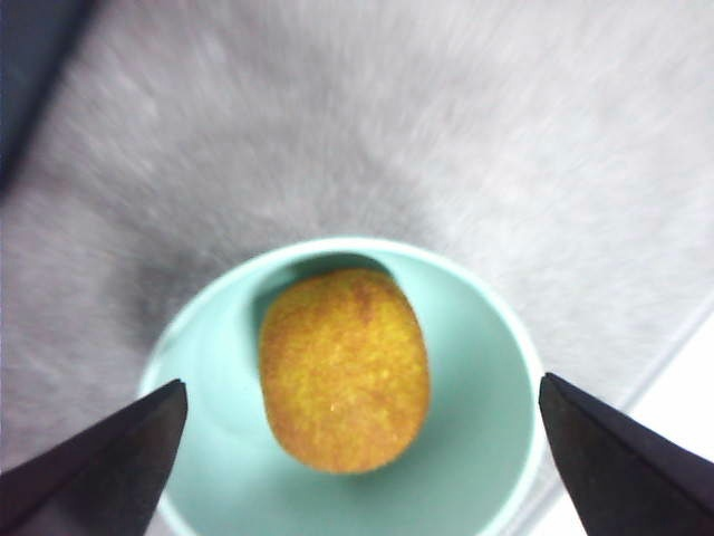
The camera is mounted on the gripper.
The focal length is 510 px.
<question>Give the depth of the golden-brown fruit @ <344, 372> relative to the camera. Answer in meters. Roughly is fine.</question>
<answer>I'd say 0.16 meters.</answer>
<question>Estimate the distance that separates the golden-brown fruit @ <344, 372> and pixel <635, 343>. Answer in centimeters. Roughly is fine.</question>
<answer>It's about 13 centimeters.</answer>
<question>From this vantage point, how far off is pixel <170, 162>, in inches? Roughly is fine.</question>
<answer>Depth: 7 inches.</answer>
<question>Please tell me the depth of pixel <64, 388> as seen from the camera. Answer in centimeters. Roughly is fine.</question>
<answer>20 centimeters.</answer>
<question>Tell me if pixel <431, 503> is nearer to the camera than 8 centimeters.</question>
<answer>no</answer>
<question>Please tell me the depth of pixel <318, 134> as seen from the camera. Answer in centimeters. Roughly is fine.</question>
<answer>Roughly 18 centimeters from the viewpoint.</answer>
